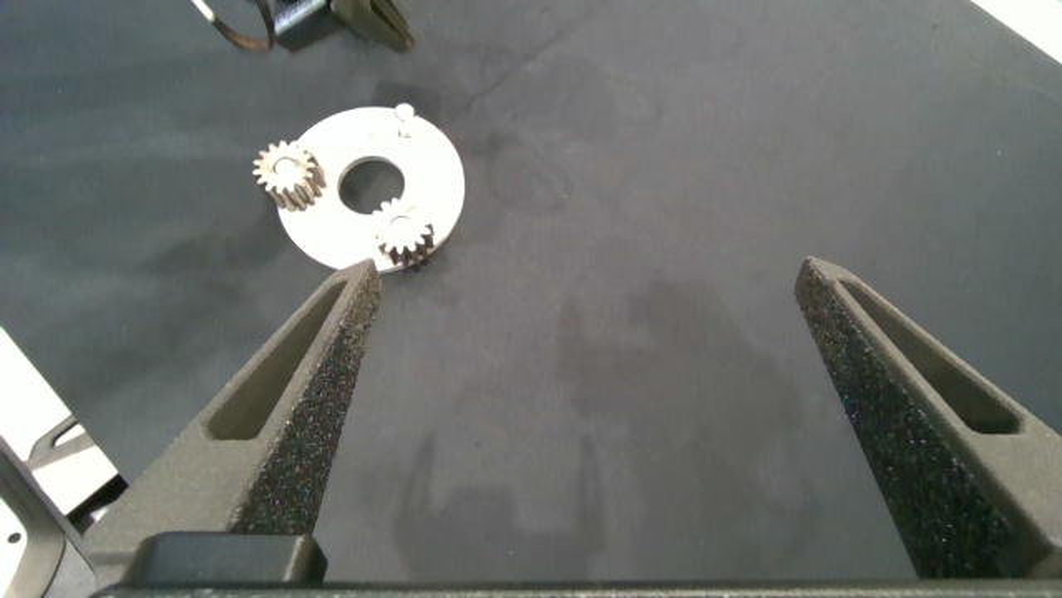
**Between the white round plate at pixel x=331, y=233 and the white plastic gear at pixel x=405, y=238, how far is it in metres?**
Approx. 0.065 meters

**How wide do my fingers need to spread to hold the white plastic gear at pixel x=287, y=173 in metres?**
Approx. 0.048 meters

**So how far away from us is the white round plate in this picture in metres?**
Approx. 0.392 meters

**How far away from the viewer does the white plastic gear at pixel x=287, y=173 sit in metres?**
Approx. 0.384 meters

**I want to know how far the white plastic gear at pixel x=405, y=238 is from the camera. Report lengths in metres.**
Approx. 0.369 meters

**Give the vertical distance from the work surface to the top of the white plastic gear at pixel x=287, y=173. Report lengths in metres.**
Approx. 0.026 meters

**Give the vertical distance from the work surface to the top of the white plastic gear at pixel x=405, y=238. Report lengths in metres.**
Approx. 0.033 meters

